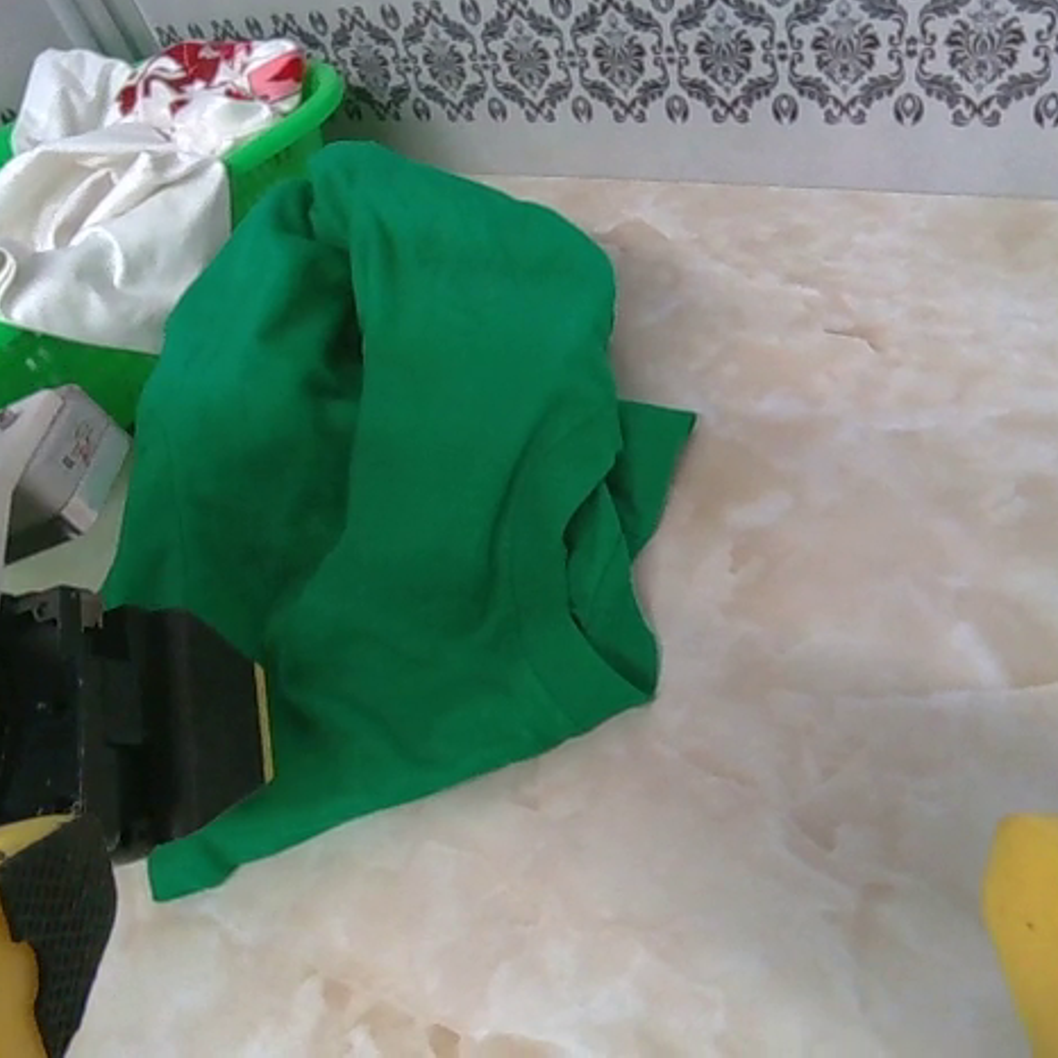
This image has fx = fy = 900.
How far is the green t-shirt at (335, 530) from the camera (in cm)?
33.0
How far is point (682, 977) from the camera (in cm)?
23.2
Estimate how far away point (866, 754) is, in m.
0.260
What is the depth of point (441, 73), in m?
0.538
